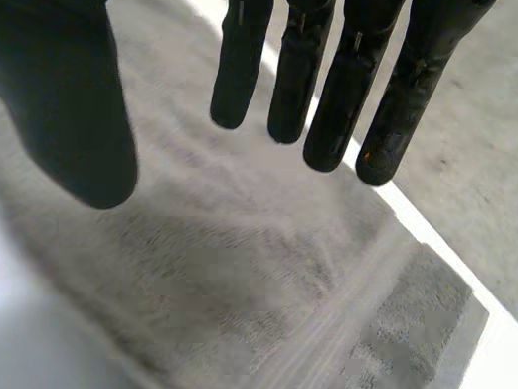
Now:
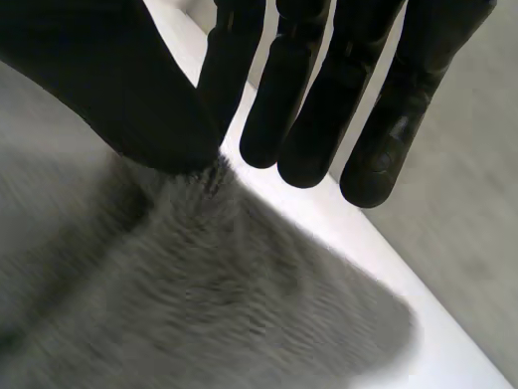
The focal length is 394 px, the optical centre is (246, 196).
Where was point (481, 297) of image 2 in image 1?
[442, 189]
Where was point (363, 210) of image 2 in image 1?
hidden
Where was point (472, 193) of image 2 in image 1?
[437, 95]
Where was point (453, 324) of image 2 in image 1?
[417, 214]
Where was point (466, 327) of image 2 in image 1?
[428, 217]
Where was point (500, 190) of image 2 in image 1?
[462, 90]
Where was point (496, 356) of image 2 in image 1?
[452, 239]
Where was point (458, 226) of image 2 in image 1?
[424, 126]
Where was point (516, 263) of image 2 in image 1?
[473, 156]
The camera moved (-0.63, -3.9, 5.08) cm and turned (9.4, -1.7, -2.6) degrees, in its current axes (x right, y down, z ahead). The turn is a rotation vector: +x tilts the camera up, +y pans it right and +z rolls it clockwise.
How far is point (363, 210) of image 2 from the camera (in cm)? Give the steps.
Same point in image 1: hidden, so can't triangulate
Depth ≈ 64.0 cm
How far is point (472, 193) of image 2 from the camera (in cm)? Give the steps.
Same point in image 1: (437, 95)
Lens distortion: small
With the camera's turn undone = (437, 95) rotated by (-9.4, 1.7, 2.6) degrees = (449, 170)
Parallax in x = 449 − 472 = -23 px
Pixels from centre = 449 − 246 = 203 px
Depth = (focal length × move right − pixels from centre × move ahead) / parallax = (394 × (-0.63) − 203 × 5.08) / (-23) = (-248.22 − 1031.24) / (-23) = -1279.46 / (-23) = 55.6 cm
